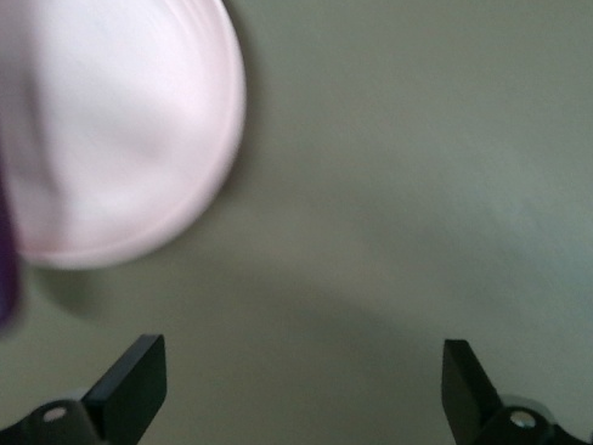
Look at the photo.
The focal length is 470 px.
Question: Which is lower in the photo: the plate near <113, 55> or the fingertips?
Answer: The fingertips

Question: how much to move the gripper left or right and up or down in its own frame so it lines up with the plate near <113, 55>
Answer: 0.114 m to the left; 0.127 m up

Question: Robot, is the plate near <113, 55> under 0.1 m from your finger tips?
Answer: Nope

